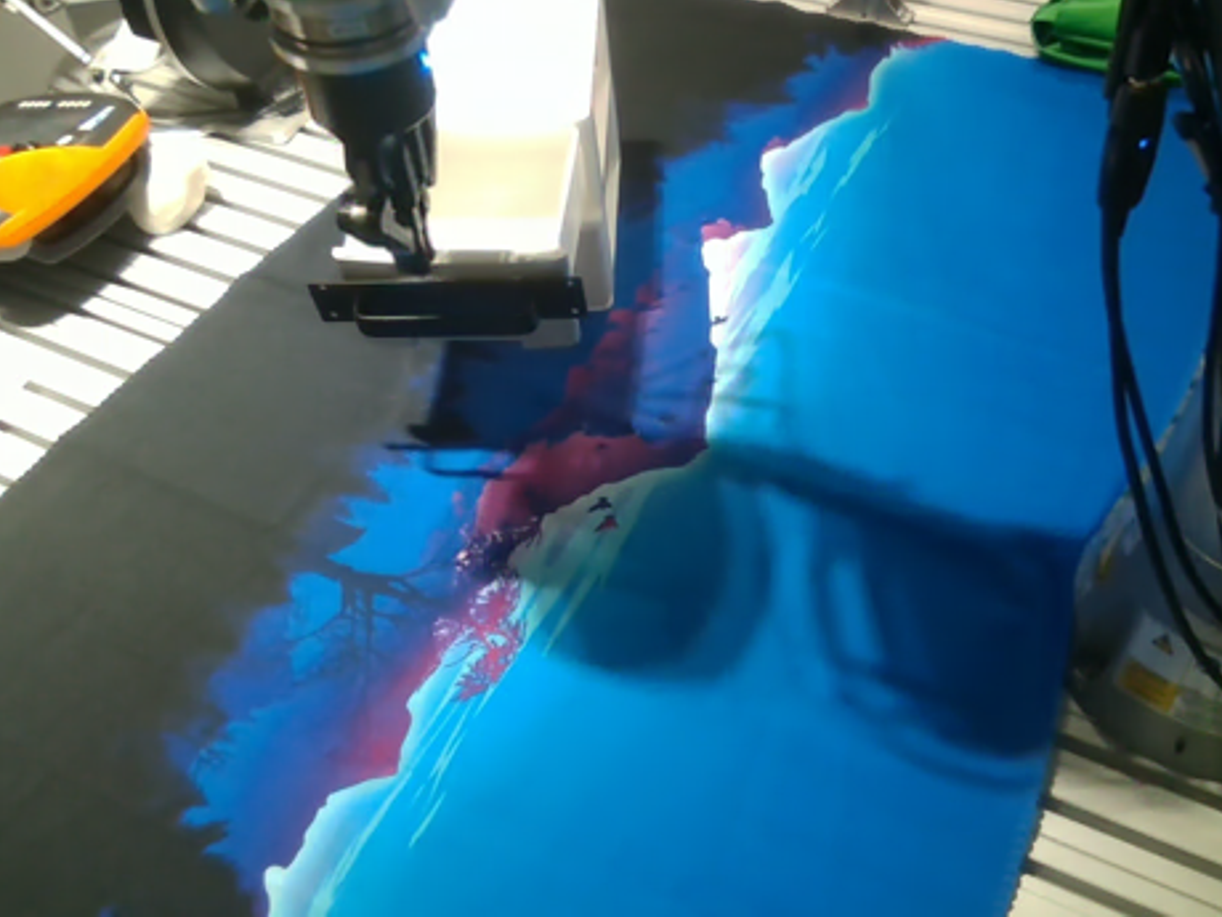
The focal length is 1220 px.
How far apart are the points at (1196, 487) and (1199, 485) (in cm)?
0.2
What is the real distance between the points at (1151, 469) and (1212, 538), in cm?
6.1
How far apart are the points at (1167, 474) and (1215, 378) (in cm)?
6.0
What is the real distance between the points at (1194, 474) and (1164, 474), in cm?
2.2
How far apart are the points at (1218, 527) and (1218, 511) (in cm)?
0.9
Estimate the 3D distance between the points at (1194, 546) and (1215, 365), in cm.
10.2
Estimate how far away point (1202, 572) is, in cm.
68.2
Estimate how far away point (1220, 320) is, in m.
0.688
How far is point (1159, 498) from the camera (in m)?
0.703
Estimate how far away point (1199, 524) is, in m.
0.676
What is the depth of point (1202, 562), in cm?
67.9
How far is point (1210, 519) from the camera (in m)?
0.671
